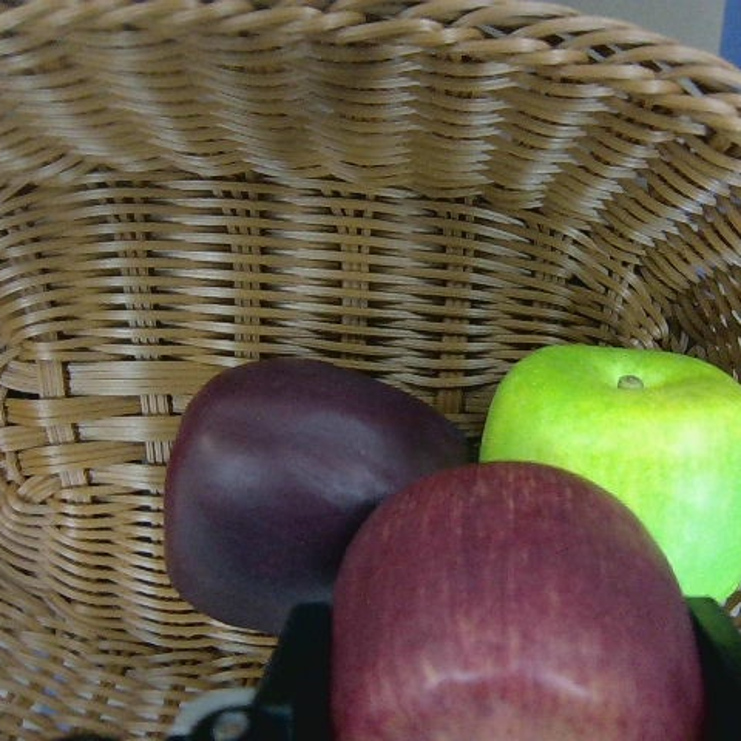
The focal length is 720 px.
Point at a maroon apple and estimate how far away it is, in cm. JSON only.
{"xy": [508, 609], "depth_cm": 12.2}
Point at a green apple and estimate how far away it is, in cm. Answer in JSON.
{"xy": [655, 425], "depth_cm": 17.9}
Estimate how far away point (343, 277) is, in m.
0.23
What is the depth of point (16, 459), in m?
0.24
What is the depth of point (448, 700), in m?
0.12
